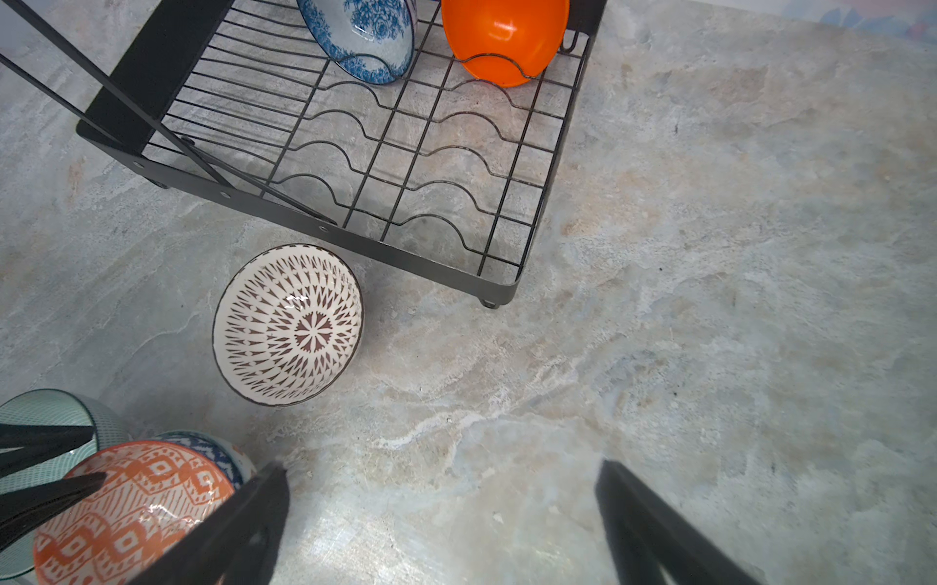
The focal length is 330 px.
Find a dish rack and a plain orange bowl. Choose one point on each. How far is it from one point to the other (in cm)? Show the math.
Dish rack: pixel (408, 169), depth ≈ 32.3 cm
Plain orange bowl: pixel (519, 29), depth ≈ 30.1 cm
Offset in the image plane ≈ 15.5 cm
Depth offset = 32.3 - 30.1 = 2.2 cm
Total distance = √(offset in the image plane² + depth offset²) = √(15.5² + 2.2²) = 15.7 cm
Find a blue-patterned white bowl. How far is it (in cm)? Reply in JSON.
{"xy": [353, 27], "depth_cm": 33.7}
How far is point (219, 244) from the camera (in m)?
0.33
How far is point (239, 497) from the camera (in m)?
0.08
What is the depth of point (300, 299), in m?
0.29
